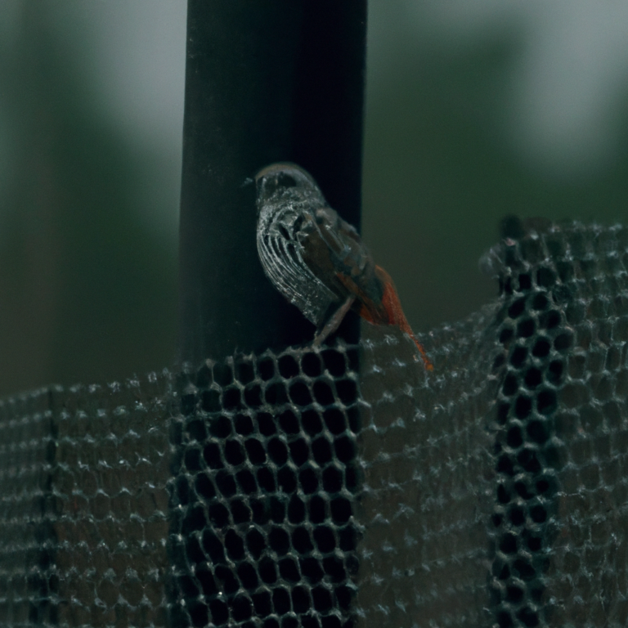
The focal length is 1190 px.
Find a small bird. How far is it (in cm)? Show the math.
Position in the image: (320, 257)
Edges: (257, 175), (428, 370)
Span in the image = sqrt((428 - 257)**2 + (370 - 175)**2) = 259 px
True span ~ 13.2 cm
Distance = focal length * true span / span in the image = 1190 * 13.2 / 259 = 60.6 cm
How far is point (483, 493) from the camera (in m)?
0.581
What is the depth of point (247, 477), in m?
0.600
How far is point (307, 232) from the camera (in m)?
0.606
